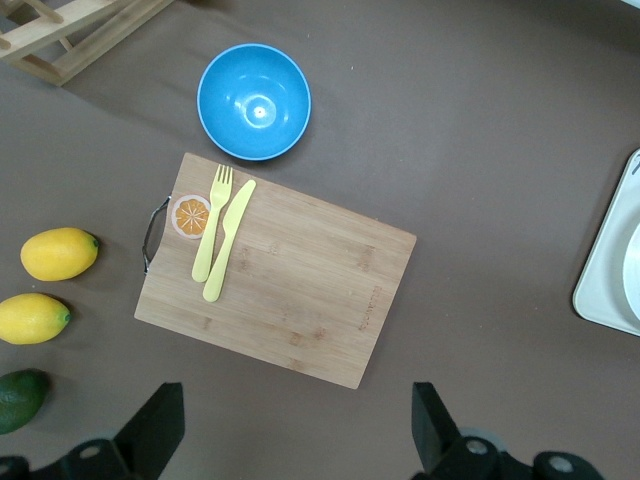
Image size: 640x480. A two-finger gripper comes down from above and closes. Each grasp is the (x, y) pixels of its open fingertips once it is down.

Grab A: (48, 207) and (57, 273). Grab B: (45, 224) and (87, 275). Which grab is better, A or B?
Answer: B

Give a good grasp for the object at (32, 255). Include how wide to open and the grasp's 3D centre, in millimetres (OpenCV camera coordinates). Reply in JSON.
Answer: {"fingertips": [[53, 220], [74, 284]], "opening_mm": 86, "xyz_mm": [-338, 11, 502]}

